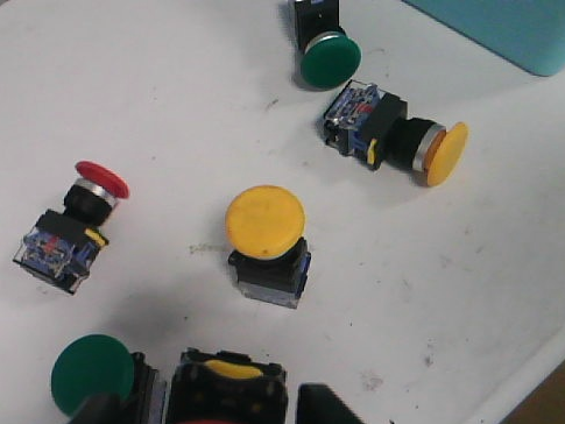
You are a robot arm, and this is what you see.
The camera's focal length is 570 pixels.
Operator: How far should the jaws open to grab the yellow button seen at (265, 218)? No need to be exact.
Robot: Around 34 mm across.
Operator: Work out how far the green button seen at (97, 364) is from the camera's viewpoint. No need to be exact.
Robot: I'd say 244 mm.
